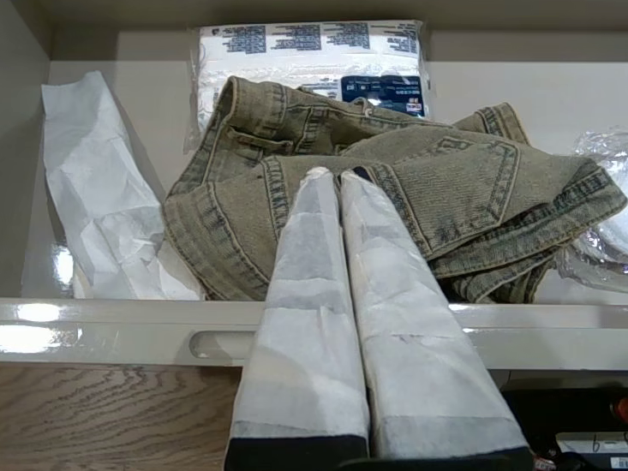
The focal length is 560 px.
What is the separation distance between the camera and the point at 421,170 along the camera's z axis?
0.33 metres

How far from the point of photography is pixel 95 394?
82.9 centimetres

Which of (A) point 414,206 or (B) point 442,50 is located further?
(B) point 442,50

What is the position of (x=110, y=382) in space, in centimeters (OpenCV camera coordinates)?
(-30.6, 22.1, 83.3)

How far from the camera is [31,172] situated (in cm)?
47.0

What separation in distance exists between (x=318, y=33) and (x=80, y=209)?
0.24 metres

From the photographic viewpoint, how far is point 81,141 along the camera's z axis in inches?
17.74

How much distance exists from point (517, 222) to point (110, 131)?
0.33m

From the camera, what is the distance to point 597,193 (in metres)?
0.34

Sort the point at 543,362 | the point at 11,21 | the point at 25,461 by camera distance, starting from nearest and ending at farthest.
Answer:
the point at 543,362 → the point at 11,21 → the point at 25,461

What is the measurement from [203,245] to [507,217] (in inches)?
7.32

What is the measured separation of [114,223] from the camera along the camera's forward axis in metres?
0.41

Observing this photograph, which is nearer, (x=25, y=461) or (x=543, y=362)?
(x=543, y=362)

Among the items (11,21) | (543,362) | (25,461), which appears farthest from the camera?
(25,461)

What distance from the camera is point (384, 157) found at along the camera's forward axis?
0.38m

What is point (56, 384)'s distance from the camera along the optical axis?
0.83m

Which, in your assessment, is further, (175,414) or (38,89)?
(175,414)

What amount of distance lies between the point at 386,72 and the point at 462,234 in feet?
0.66

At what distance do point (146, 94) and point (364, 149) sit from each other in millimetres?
229

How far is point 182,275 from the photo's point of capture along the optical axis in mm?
389

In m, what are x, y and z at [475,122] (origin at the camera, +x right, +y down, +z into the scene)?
(0.139, -0.098, 0.488)

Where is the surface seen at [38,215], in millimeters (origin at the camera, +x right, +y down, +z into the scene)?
(-237, -17, 470)

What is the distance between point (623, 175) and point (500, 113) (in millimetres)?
110
